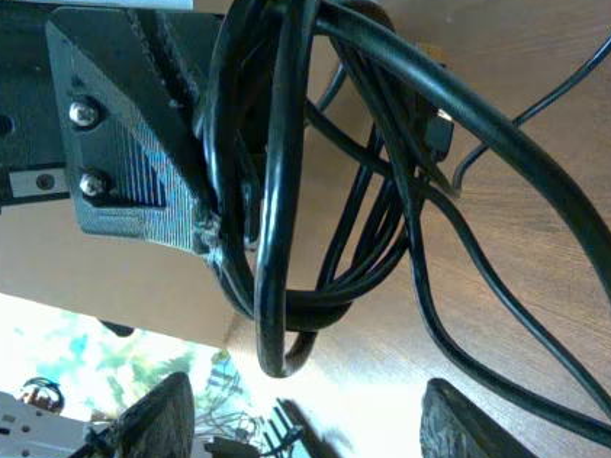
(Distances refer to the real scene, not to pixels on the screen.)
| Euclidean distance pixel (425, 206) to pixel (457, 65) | 7.6 in |
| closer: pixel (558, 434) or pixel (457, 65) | Pixel (558, 434) |
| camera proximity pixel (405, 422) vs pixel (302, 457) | Pixel (405, 422) |
